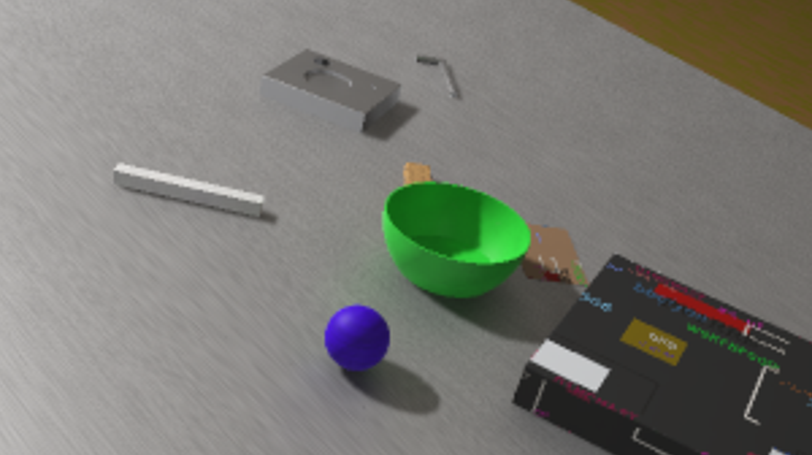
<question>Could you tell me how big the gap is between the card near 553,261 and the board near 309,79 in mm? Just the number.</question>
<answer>177</answer>
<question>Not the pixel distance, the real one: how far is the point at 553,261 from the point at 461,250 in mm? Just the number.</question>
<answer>80</answer>
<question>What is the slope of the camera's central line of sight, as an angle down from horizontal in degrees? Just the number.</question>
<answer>30</answer>
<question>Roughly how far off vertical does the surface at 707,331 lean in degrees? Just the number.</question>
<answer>90</answer>
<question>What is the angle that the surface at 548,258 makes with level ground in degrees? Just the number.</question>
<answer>0</answer>
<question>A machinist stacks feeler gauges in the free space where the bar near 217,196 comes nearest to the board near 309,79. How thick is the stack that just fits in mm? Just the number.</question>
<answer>185</answer>
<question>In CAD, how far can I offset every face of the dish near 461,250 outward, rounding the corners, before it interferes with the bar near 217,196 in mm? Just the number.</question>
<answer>97</answer>
